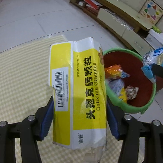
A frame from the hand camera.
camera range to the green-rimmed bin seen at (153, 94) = 28.4cm
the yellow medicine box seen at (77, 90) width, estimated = 5.2cm
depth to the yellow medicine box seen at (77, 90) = 9.6cm
